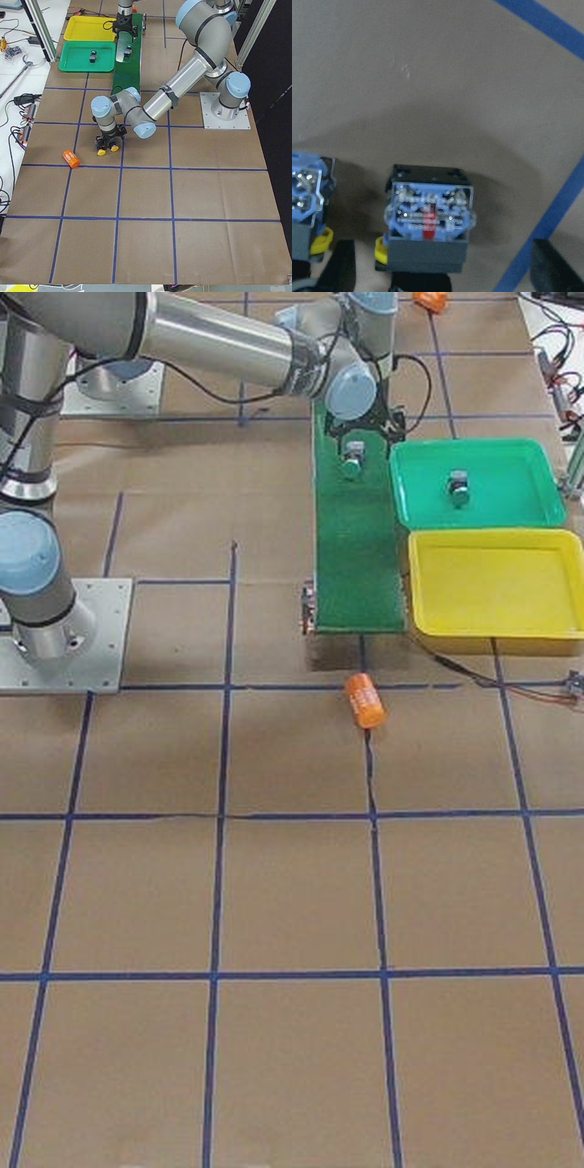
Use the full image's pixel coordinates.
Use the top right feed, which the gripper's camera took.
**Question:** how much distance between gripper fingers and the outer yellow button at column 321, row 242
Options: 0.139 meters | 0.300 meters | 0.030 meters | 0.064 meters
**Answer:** 0.064 meters

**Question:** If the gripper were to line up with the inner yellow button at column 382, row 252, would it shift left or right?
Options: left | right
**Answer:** left

